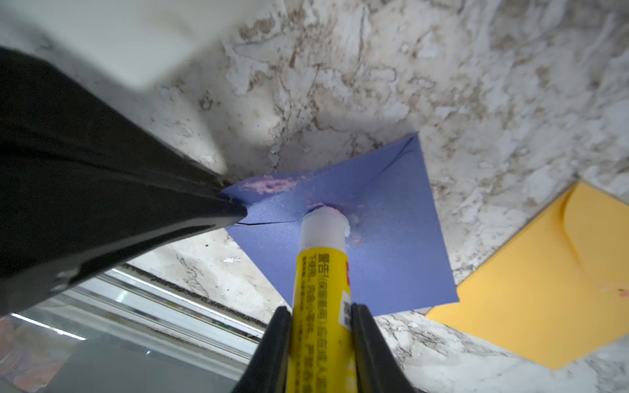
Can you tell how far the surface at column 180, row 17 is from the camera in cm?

8.3 cm

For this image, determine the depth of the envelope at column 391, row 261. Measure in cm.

12.9 cm

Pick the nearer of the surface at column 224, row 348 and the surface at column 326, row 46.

the surface at column 326, row 46

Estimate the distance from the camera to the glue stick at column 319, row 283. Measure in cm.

7.6 cm

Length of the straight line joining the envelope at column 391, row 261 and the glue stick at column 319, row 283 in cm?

6.9 cm

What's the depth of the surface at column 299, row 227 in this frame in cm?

12.2 cm

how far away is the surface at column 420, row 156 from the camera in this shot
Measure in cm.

9.8 cm

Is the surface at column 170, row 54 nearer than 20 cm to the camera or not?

yes

